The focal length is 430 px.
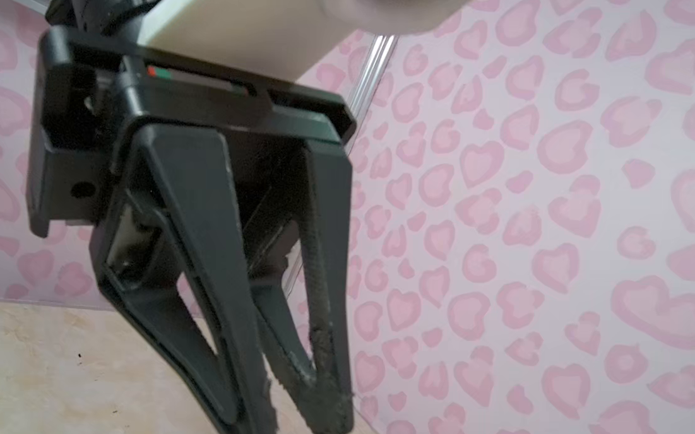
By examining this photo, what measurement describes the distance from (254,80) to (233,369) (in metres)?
0.084

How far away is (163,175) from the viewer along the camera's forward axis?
0.094 metres

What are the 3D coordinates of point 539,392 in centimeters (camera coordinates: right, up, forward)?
(25.9, -23.0, 61.0)

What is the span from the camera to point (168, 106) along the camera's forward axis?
0.103 metres

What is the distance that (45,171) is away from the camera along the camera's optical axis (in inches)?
4.33

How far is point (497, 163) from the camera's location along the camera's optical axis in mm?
738

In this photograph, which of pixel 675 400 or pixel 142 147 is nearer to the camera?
pixel 142 147

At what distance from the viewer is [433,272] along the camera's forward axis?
76.0 cm

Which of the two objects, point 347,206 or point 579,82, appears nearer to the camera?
point 347,206

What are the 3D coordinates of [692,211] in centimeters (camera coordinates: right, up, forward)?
(39.6, 0.1, 56.8)

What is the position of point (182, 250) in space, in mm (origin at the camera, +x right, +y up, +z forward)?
(-41, -8, 99)

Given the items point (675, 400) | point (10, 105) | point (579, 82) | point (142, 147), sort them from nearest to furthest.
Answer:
point (142, 147)
point (675, 400)
point (10, 105)
point (579, 82)

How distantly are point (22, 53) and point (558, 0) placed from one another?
79.0cm

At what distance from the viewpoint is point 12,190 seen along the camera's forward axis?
0.583m

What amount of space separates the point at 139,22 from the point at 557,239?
633 millimetres

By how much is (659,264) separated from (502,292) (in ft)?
0.599

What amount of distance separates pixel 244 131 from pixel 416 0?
0.051 m

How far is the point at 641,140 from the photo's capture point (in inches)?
24.42

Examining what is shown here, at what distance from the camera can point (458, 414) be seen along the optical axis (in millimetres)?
669

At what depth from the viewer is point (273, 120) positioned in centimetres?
12.9

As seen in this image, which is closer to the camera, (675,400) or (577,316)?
(675,400)

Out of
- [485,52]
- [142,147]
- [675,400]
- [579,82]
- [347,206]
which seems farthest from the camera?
[485,52]

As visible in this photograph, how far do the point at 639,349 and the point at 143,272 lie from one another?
2.011 feet
